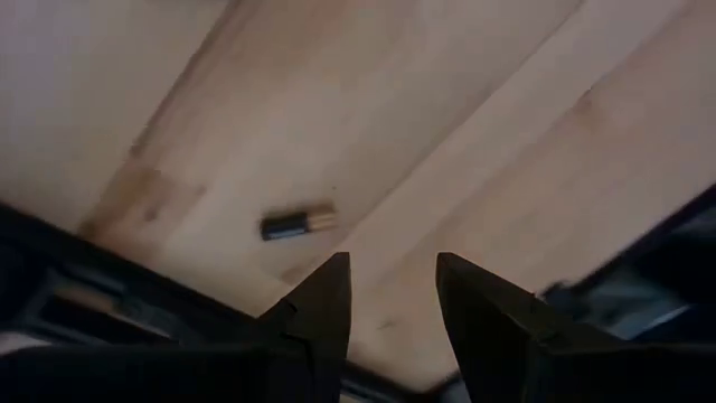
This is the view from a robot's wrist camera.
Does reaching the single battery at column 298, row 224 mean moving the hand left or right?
left
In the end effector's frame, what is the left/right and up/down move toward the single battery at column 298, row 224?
5.1 cm to the left and 3.7 cm down
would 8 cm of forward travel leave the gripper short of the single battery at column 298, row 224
yes
